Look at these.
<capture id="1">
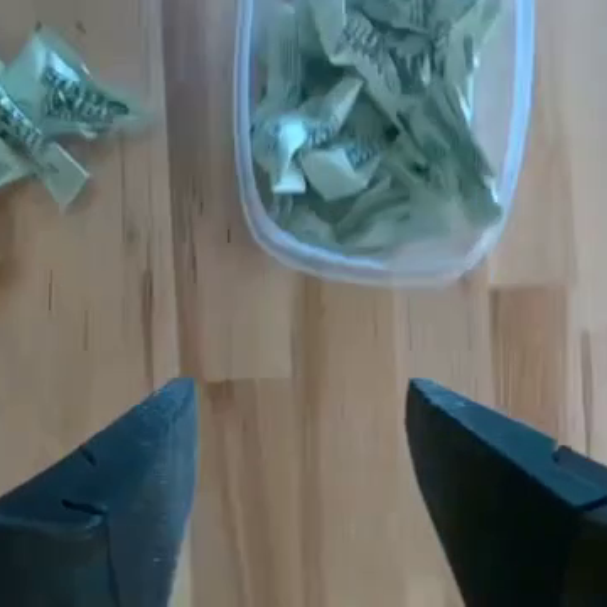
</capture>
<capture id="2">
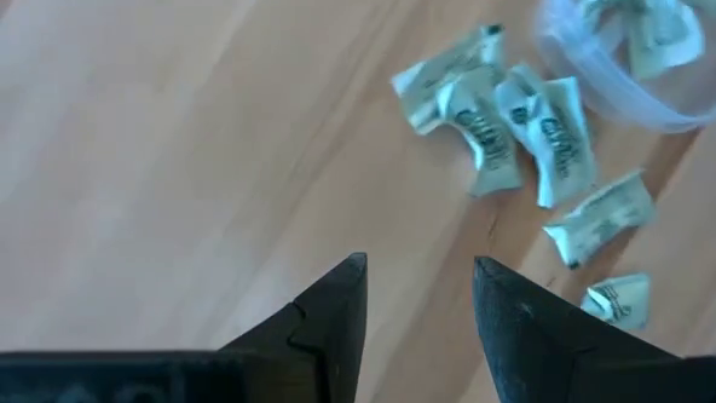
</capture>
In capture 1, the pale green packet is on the left.
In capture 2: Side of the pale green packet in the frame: right.
